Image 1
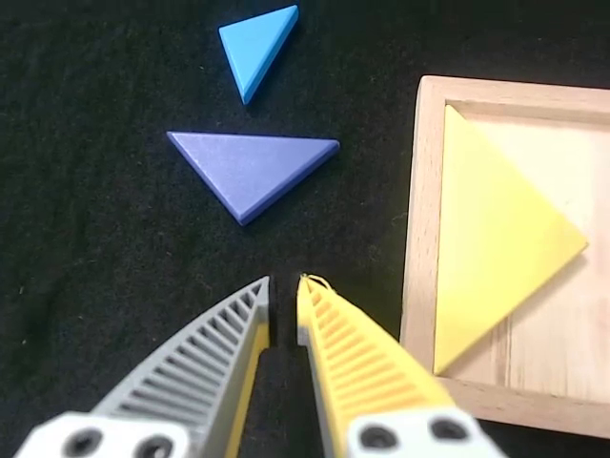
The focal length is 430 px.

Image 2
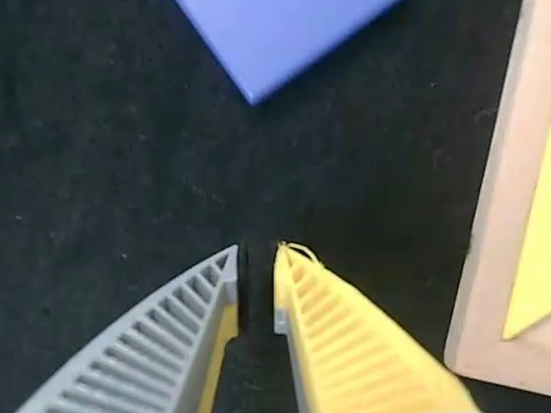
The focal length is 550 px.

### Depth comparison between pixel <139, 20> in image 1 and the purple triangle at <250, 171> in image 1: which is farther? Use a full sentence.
Between pixel <139, 20> in image 1 and the purple triangle at <250, 171> in image 1, the more distant from the lens is pixel <139, 20> in image 1.

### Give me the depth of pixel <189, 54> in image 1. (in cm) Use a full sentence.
The range from the camera to pixel <189, 54> in image 1 is 18.4 centimeters.

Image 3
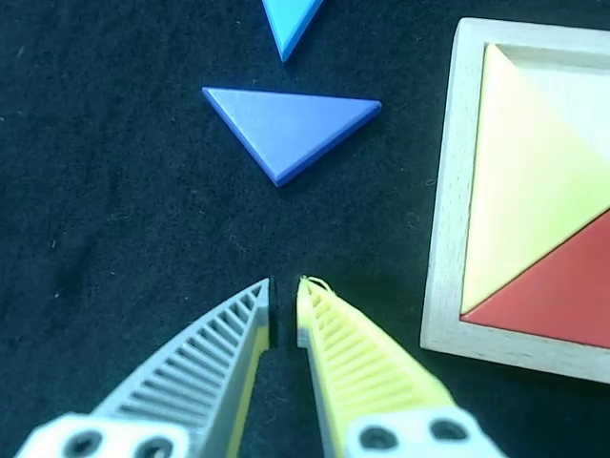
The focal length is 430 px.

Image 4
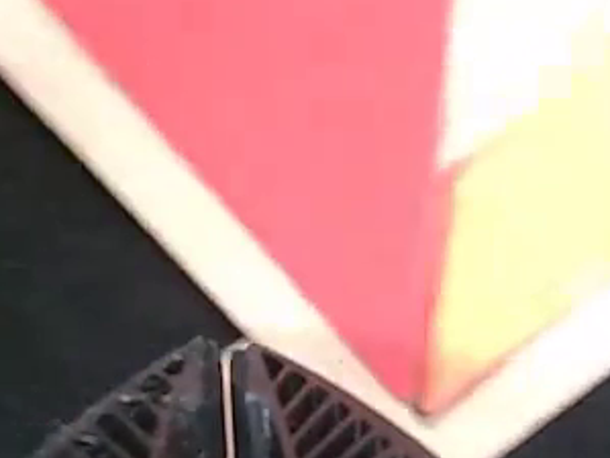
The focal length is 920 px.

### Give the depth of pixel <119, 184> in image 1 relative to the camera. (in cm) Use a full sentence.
The camera sees pixel <119, 184> in image 1 at a depth of 16.9 centimeters.

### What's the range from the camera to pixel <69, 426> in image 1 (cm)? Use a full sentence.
Relative to the camera, pixel <69, 426> in image 1 sits at a depth of 7.5 centimeters.

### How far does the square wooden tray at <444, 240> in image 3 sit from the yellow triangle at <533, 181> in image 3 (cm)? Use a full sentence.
Going straight from the yellow triangle at <533, 181> in image 3 to the square wooden tray at <444, 240> in image 3 covers 3.6 centimeters.

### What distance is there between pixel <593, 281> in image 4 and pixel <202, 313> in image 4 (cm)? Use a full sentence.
The real-world distance between pixel <593, 281> in image 4 and pixel <202, 313> in image 4 is approximately 5.6 centimeters.

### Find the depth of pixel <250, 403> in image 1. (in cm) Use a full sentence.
Pixel <250, 403> in image 1 sits 14.4 centimeters from the camera.

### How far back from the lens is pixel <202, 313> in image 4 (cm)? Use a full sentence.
Pixel <202, 313> in image 4 appears at a camera distance of 13.5 centimeters.

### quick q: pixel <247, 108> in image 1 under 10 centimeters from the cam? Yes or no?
No.

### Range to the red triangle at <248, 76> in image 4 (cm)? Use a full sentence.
The distance between the lens and the red triangle at <248, 76> in image 4 is 12.3 centimeters.

